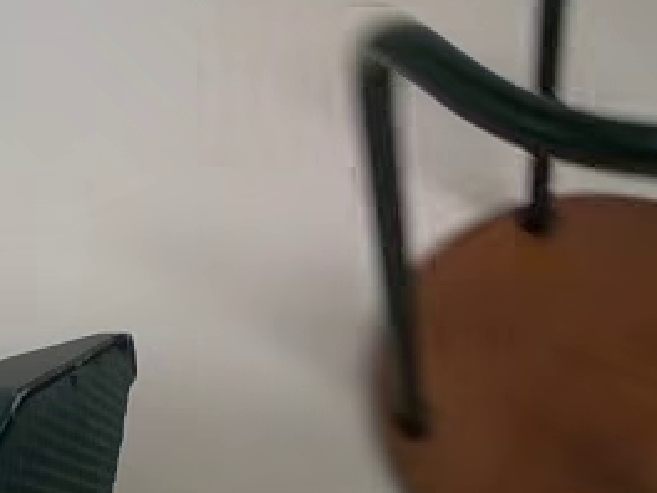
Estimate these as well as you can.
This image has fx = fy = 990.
Operator: Please report the distance between the lens and pixel (65, 377). (Unit: cm)
Robot: Pixel (65, 377) has a depth from the camera of 8.6 centimeters.
Operator: How far from the camera would you say pixel (633, 165) is in cm?
Robot: Relative to the camera, pixel (633, 165) sits at a depth of 10.6 centimeters.
Operator: quick check: pixel (409, 297) or pixel (598, 135) closer to cam?
Robot: Checking pixel (409, 297) against pixel (598, 135), the one with less depth is pixel (598, 135).
